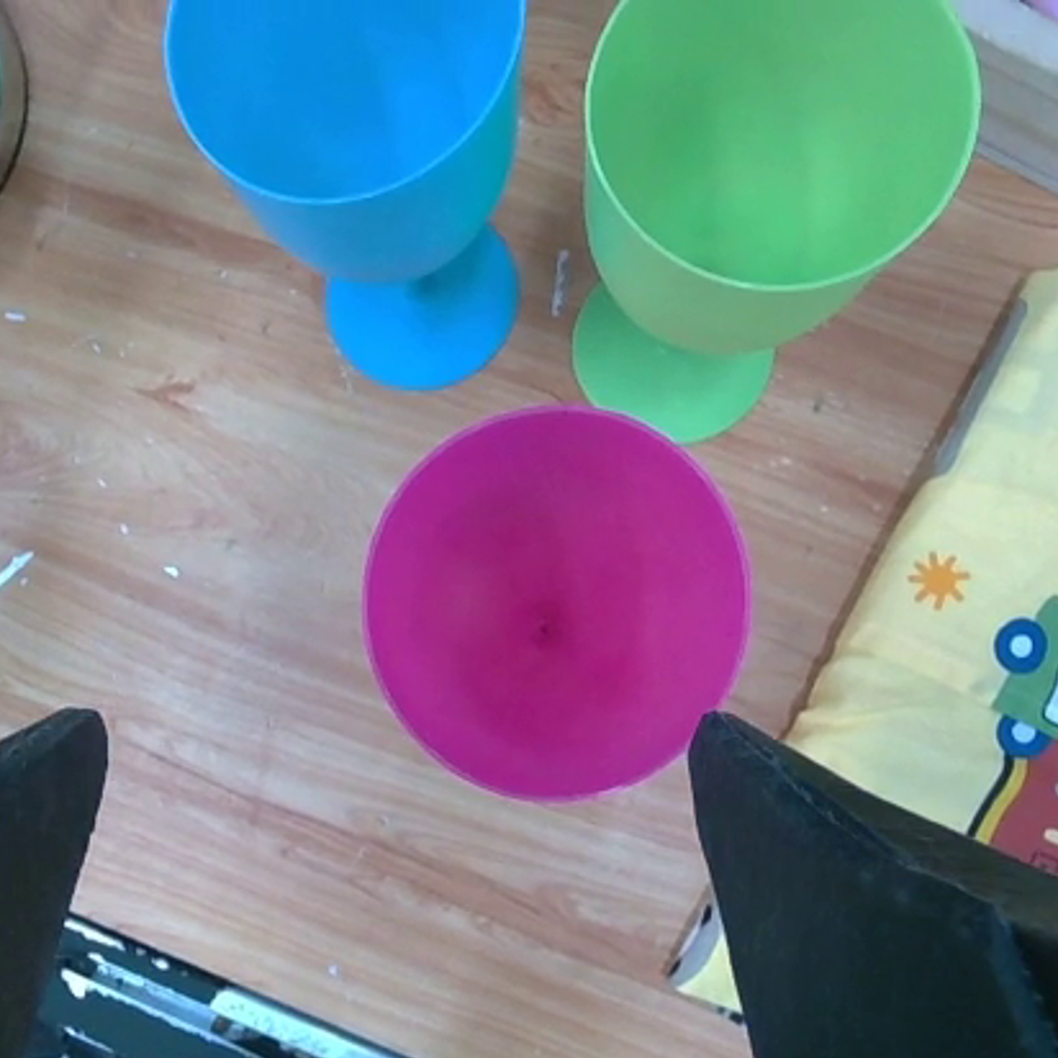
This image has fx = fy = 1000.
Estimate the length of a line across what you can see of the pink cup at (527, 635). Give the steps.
Actual size ~ 8.4 cm
Edge pixels: (433, 757), (676, 445)
Size in the image = sqrt((676 - 433)**2 + (757 - 445)**2) = 395 px
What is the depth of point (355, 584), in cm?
38.4
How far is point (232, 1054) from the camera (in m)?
0.377
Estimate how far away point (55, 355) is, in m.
0.402
